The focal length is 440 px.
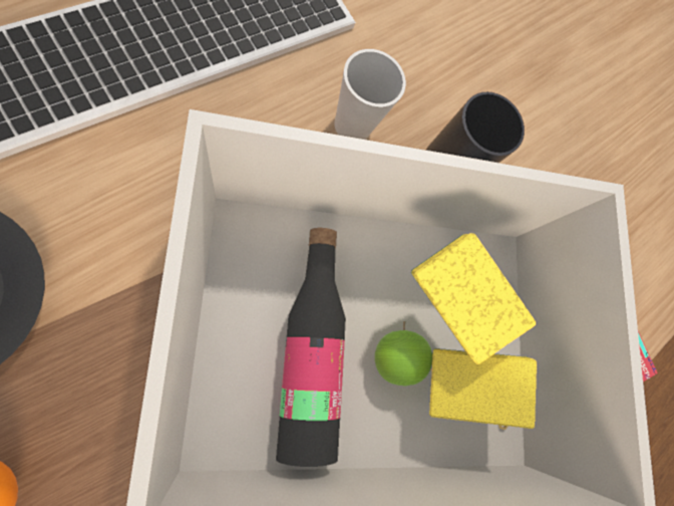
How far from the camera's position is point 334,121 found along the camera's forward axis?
0.556 meters

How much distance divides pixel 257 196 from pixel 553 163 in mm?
421

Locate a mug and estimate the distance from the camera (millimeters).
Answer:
(484, 127), 534 millimeters

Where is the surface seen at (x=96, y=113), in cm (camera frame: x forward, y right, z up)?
(48.7, -25.2, 14.6)

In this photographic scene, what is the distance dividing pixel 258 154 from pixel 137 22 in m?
0.268

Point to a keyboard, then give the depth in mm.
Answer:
[116,59], 501 mm

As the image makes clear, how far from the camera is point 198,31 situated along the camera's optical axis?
528 millimetres

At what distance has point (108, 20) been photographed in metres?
0.509

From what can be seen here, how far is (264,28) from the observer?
0.546 m

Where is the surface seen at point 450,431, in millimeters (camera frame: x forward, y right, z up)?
(494, 131, -204)

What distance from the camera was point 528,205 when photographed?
45.4 centimetres

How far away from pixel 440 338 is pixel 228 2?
1.575 ft

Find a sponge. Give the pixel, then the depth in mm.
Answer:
(473, 297), 388 mm

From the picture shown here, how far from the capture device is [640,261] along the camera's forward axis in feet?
1.981

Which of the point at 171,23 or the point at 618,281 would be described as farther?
the point at 171,23

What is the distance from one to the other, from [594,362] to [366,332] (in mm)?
235

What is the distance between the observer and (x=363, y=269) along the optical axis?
517 mm

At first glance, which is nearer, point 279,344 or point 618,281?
point 618,281

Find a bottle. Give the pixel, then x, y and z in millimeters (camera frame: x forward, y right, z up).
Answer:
(313, 362), at (424, -22, -105)

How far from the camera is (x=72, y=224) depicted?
471mm
